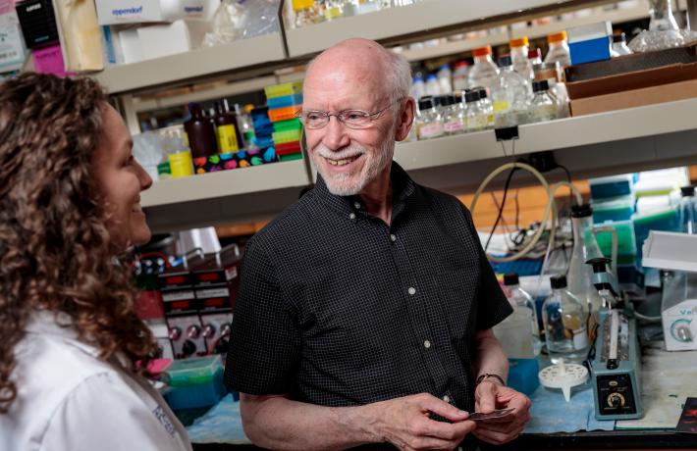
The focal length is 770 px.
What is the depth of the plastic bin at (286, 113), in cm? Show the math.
Edge pixels: (267, 113), (301, 108)
Real size ~ 10.3 cm
Size in the image = sqrt((301 - 267)**2 + (113 - 108)**2) = 34 px
Depth = focal length * real size / size in the image = 770 * 10.3 / 34 = 233.3 cm
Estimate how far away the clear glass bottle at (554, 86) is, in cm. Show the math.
Edge pixels: (547, 63), (559, 118)
Real size ~ 17.2 cm
Size in the image = sqrt((559 - 547)**2 + (118 - 63)**2) = 56 px
Depth = focal length * real size / size in the image = 770 * 17.2 / 56 = 236.5 cm
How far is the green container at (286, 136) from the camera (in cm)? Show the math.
Edge pixels: (272, 138), (300, 134)
Real size ~ 8.8 cm
Size in the image = sqrt((300 - 272)**2 + (138 - 134)**2) = 28 px
Depth = focal length * real size / size in the image = 770 * 8.8 / 28 = 242.0 cm
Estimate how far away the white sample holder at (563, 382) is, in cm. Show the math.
Edge pixels: (538, 373), (588, 377)
Real size ~ 13.2 cm
Size in the image = sqrt((588 - 538)**2 + (377 - 373)**2) = 50 px
Depth = focal length * real size / size in the image = 770 * 13.2 / 50 = 203.3 cm
